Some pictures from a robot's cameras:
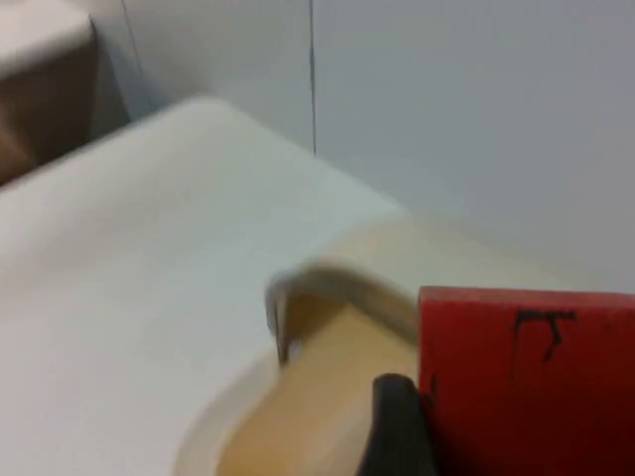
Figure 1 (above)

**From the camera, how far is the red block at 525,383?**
~99 mm

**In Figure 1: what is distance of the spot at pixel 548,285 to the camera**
~579 mm

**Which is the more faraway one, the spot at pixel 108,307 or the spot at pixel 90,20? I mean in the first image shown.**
The spot at pixel 90,20

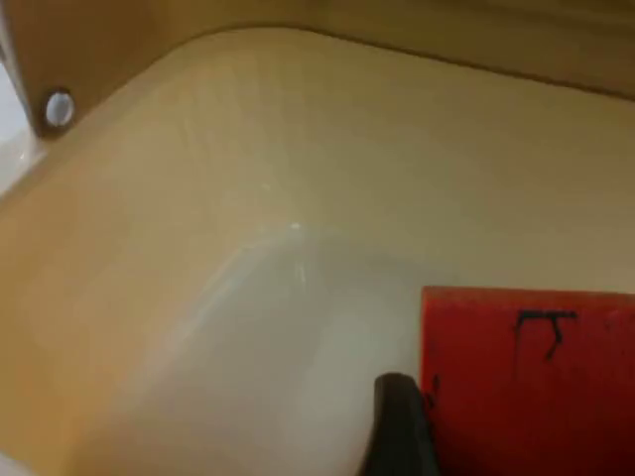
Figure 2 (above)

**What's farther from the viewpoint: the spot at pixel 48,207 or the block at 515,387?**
The spot at pixel 48,207

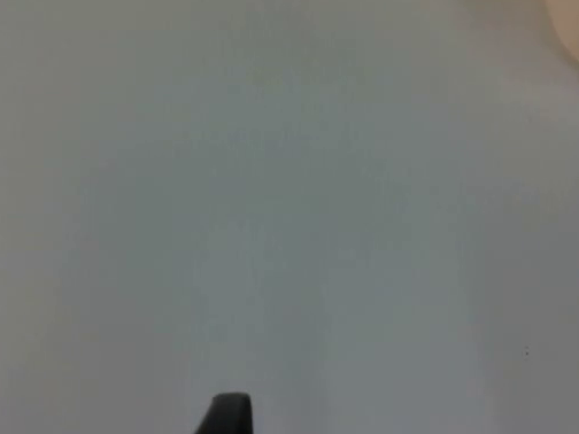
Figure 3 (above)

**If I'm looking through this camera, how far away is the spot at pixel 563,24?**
~445 mm

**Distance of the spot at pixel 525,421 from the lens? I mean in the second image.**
~102 mm

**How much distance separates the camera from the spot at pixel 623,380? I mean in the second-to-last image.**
~99 mm

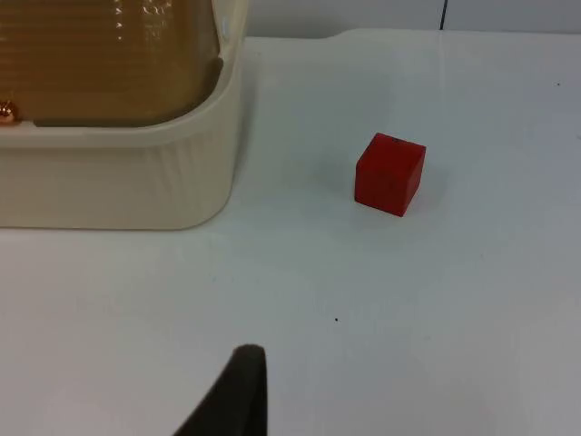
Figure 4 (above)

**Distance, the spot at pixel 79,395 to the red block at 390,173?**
~309 mm

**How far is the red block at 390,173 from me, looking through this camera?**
~487 mm

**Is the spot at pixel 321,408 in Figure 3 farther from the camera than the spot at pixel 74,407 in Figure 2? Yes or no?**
Yes

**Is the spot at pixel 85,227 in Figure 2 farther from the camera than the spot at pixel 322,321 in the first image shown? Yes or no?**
No

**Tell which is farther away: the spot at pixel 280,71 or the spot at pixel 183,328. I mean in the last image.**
The spot at pixel 280,71

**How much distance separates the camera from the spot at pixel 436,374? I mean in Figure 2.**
~105 mm

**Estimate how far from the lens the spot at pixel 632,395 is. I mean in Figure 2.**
~98 mm

